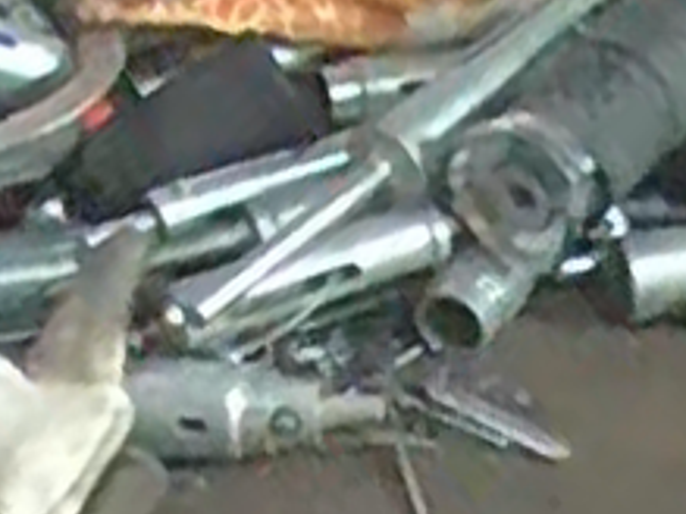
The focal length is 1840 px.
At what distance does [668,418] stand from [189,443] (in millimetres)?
126

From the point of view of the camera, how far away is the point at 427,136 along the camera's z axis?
0.500 m

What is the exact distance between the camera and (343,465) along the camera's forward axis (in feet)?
1.507

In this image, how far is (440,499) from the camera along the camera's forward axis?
458 millimetres

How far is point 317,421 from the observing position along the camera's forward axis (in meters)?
0.462

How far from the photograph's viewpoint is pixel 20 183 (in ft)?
1.737

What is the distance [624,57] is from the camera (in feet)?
1.684

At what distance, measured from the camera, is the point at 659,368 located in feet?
1.651

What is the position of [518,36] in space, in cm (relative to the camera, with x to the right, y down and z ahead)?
(5.2, -6.5, 53.9)

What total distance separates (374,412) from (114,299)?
72 millimetres

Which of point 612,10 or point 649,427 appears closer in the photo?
point 649,427

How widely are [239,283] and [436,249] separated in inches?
2.45

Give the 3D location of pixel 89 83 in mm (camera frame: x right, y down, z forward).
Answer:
(-70, -48, 513)

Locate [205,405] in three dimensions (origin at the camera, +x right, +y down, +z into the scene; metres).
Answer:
(-0.034, 0.037, 0.466)

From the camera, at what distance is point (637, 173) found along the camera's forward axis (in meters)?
0.507

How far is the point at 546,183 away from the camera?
48.9 centimetres

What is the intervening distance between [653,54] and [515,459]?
0.126 m

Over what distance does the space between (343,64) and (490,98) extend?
0.165ft

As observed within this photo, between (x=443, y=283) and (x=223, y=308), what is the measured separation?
2.63 inches
